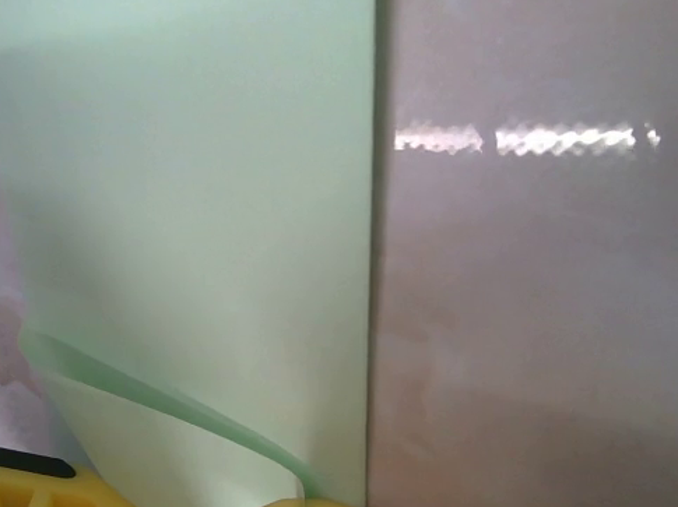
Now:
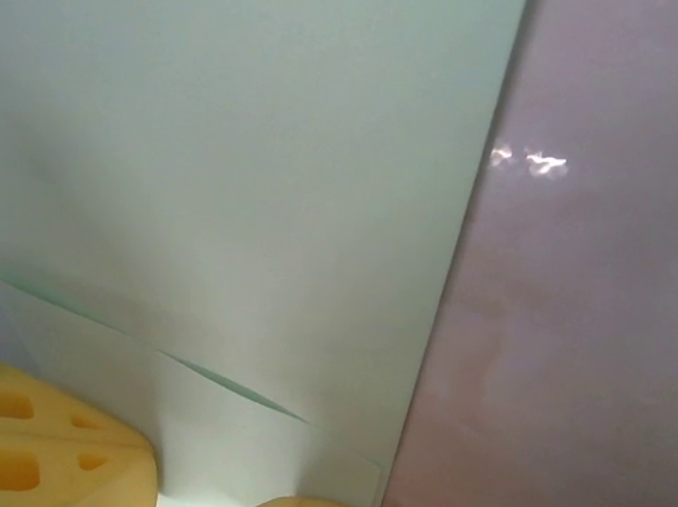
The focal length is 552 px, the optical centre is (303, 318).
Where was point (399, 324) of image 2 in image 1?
[344, 354]
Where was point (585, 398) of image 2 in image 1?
[512, 414]
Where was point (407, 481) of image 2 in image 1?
[376, 500]
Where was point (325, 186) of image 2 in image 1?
[264, 235]
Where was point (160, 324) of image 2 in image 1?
[160, 367]
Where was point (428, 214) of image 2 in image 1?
[349, 252]
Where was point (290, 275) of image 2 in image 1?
[251, 316]
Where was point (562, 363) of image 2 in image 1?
[486, 382]
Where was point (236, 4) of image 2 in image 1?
[173, 87]
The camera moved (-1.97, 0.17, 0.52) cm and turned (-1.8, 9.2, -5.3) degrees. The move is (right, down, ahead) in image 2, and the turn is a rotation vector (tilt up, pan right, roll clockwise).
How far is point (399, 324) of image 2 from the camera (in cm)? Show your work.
Match in image 1: (344, 354)
Lens distortion: small
Corrected for the turn = (344, 354) rotated by (1.8, -9.2, 5.3) degrees = (253, 336)
Parallax in x = 253 − 399 = -146 px
Pixels from centre = 253 − 303 = -50 px
Depth = (focal length × move right − pixels from centre × move ahead) / parallax = (552 × (-1.97) − (-50) × 0.52) / (-146) = (-1087.44 − (-26)) / (-146) = -1061.44 / (-146) = 7.3 cm
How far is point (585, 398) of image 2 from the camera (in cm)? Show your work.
Match in image 1: (512, 414)
Lens distortion: small
Corrected for the turn = (512, 414) rotated by (1.8, -9.2, 5.3) degrees = (407, 406)
Parallax in x = 407 − 585 = -178 px
Pixels from centre = 407 − 303 = 104 px
Depth = (focal length × move right − pixels from centre × move ahead) / parallax = (552 × (-1.97) − 104 × 0.52) / (-178) = (-1087.44 − 54.08) / (-178) = -1141.52 / (-178) = 6.4 cm
